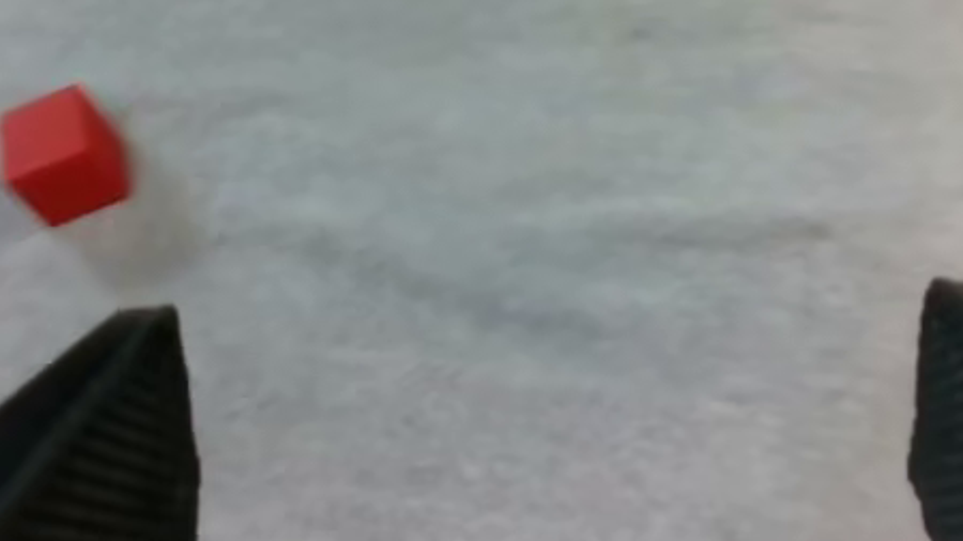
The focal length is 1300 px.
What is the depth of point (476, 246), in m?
0.519
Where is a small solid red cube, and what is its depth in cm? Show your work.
Location: (65, 165)
Opposite edges: (37, 98), (83, 214)
Apparent size = √((83 − 37)² + (214 − 98)²) = 125 px
Real size ≈ 5.4 cm
Distance from the camera = focal length × real size ÷ apparent size = 1300 × 5.4 ÷ 125 = 56.2 cm
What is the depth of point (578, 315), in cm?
49.2
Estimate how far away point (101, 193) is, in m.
0.565
